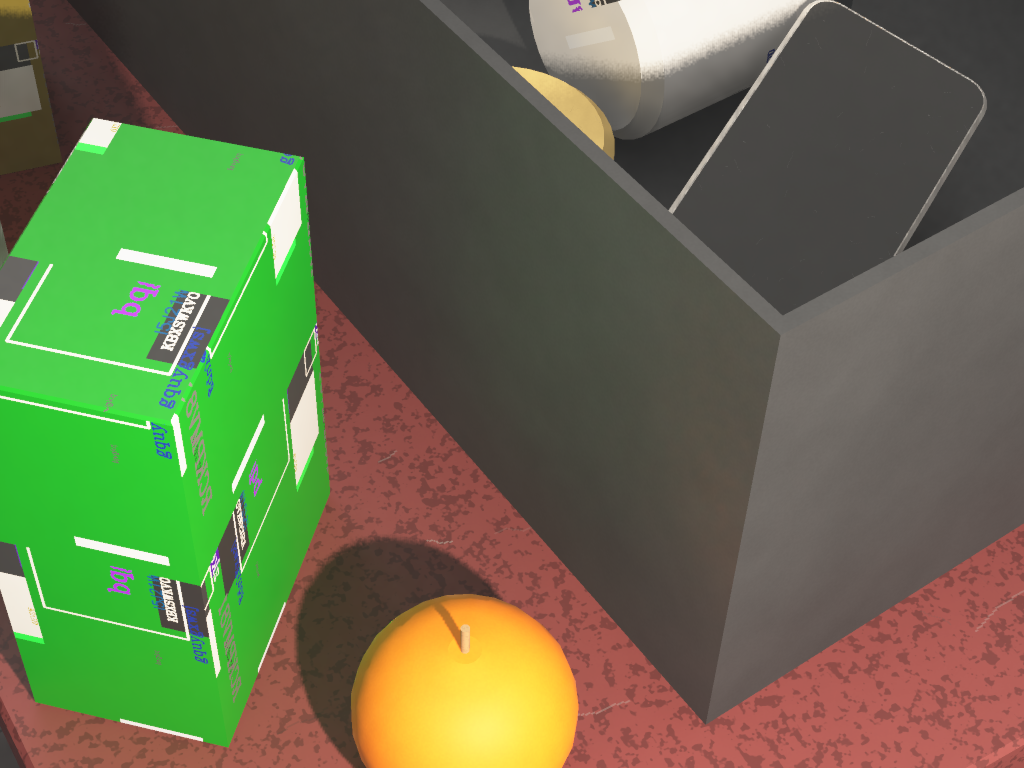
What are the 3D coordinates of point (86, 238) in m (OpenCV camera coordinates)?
(-0.109, -0.037, 0.478)

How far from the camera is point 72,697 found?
21.58 inches

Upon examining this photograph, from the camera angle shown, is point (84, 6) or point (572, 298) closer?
point (572, 298)

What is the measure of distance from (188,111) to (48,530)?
26.8 centimetres

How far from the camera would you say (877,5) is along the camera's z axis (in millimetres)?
788

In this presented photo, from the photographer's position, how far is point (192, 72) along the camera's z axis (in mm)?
690

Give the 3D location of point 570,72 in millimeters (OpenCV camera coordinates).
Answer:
(22, -120, 718)

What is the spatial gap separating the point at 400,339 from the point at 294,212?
13.2 centimetres

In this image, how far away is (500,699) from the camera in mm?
497

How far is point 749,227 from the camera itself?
652 mm

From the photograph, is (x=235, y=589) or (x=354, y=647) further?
(x=354, y=647)

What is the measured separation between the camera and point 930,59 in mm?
689

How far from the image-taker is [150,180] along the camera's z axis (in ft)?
1.62

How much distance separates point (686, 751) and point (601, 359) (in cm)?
12.5

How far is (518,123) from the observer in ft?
1.62

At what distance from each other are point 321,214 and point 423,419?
0.259 feet

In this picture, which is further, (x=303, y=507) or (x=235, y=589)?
(x=303, y=507)
